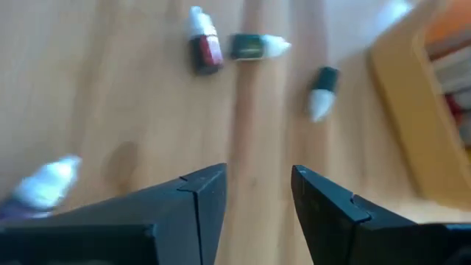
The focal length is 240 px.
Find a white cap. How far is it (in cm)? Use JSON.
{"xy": [41, 191], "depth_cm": 11.4}
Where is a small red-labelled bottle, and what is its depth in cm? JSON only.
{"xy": [204, 48], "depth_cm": 16.2}
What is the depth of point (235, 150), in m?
0.174
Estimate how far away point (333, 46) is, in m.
0.231
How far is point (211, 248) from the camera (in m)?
0.077
